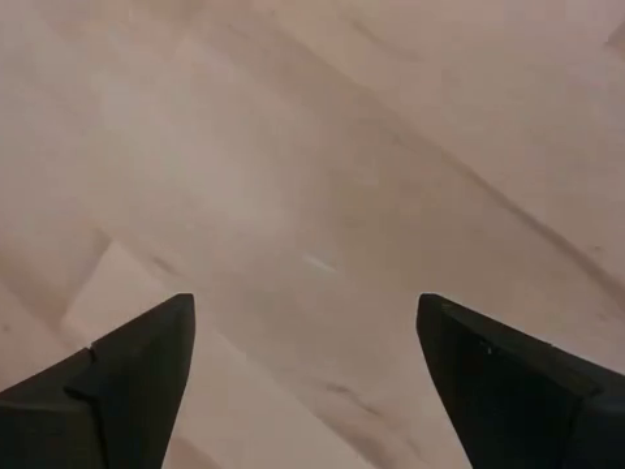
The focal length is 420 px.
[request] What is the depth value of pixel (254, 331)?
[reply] Pixel (254, 331) is at a depth of 14 cm.
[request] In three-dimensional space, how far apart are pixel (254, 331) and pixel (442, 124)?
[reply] The straight-line distance between pixel (254, 331) and pixel (442, 124) is 9 cm.
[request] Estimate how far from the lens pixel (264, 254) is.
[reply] From the lens, pixel (264, 254) is about 14 cm away.
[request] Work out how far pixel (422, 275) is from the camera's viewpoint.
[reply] In this image, the depth of pixel (422, 275) is roughly 14 cm.
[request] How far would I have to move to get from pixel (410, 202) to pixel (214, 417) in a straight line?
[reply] Straight-line distance, pixel (410, 202) to pixel (214, 417): 10 cm.
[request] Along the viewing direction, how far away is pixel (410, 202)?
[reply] The estimated depth of pixel (410, 202) from the camera is 13 cm.
